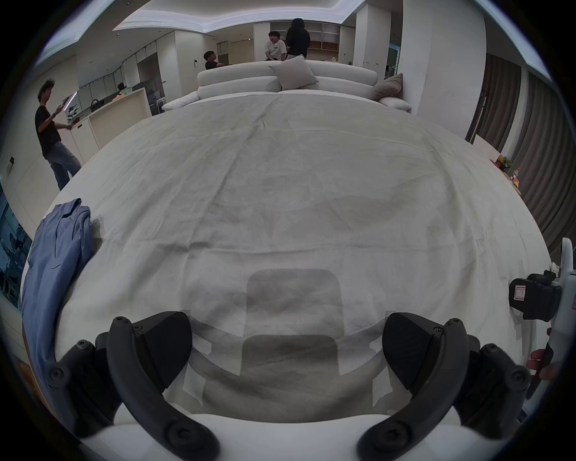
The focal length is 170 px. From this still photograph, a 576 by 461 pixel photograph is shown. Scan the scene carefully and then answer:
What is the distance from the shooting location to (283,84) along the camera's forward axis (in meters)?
1.421

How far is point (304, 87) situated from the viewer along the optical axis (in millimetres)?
1491

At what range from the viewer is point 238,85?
5.031ft

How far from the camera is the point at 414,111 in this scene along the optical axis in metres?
1.061

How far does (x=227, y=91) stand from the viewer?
1573 millimetres
